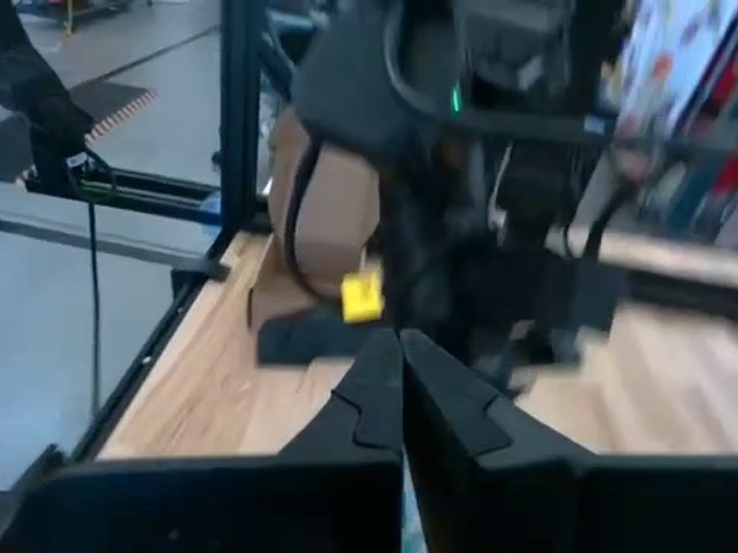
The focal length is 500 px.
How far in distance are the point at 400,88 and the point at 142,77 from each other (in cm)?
362.3

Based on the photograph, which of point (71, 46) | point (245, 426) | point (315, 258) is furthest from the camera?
point (71, 46)

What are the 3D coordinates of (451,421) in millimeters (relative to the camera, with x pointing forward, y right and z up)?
(68, 11, -20)

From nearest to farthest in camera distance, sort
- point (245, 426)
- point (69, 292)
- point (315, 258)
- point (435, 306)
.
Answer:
1. point (435, 306)
2. point (245, 426)
3. point (315, 258)
4. point (69, 292)

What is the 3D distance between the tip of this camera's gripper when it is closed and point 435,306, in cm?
11.0

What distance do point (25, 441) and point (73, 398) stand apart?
143 millimetres

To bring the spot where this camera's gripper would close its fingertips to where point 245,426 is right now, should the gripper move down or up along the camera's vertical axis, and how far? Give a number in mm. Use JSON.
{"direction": "down", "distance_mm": 102}

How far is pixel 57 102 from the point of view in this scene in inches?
22.91

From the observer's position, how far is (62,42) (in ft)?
11.025

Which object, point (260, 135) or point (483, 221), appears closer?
point (483, 221)

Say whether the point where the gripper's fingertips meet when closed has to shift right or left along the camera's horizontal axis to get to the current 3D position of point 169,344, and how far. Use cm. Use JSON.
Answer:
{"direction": "left", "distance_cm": 19.2}

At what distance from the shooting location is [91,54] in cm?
327.4

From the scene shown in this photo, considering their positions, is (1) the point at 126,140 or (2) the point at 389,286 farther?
(1) the point at 126,140

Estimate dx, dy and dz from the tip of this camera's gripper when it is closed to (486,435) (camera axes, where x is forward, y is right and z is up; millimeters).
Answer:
(-45, 8, -2)

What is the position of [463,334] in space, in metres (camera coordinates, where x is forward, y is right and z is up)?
(0.218, 0.041, -0.025)

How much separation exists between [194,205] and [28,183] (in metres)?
0.219

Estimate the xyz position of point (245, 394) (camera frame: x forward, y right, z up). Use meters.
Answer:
(0.424, -0.106, -0.100)

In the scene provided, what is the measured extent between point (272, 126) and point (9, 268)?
1.532 m

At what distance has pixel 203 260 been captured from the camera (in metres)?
0.563

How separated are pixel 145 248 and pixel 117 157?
0.749 meters

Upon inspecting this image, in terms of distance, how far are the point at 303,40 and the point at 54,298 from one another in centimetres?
136.8

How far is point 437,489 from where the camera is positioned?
0.246 ft

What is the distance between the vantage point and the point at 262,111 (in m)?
0.551

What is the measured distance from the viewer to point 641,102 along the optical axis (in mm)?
2908

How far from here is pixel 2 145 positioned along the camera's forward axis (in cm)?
226.7

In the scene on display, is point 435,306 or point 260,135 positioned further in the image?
point 260,135

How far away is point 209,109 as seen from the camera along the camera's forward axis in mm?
2965
